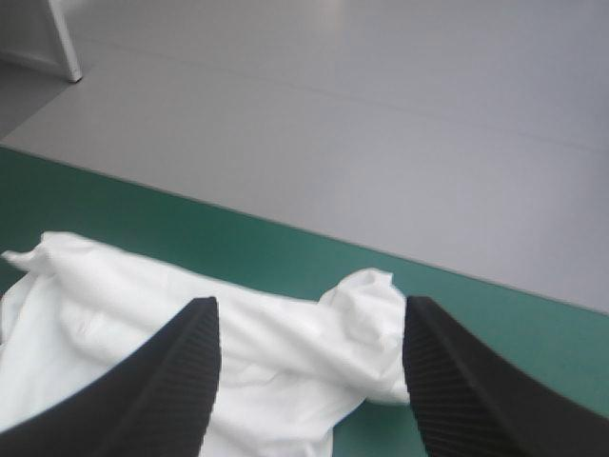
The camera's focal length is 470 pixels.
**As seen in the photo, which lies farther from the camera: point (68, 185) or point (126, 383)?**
Point (68, 185)

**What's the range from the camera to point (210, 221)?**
28.3 inches

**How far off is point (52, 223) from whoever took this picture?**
27.4 inches

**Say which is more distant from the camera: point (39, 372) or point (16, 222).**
Point (16, 222)

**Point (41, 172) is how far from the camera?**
30.3 inches

